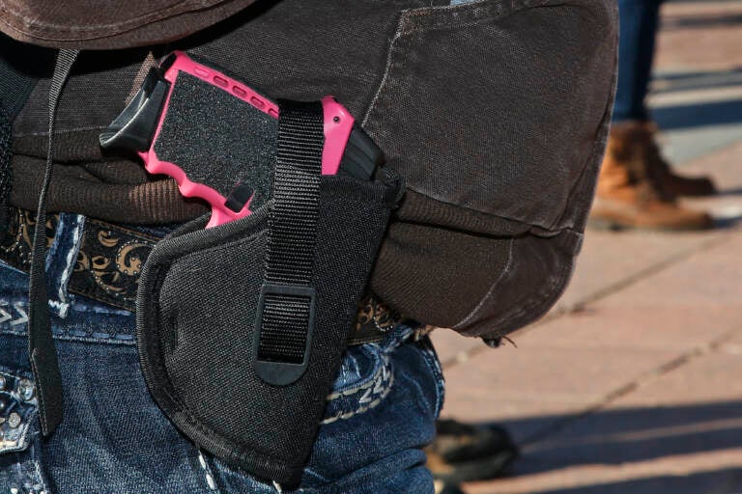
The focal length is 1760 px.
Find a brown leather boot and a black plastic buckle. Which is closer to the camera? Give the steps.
Brown leather boot: pixel (638, 189), depth ≈ 281.6 cm
Black plastic buckle: pixel (275, 365), depth ≈ 84.9 cm
Depths: 84.9 < 281.6
Closer: black plastic buckle
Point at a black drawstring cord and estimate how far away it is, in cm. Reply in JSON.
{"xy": [37, 279], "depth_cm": 85.1}
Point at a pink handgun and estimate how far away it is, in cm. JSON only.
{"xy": [224, 136], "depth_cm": 84.5}
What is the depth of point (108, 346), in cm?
87.9
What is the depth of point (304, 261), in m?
0.84
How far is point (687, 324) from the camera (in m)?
2.26
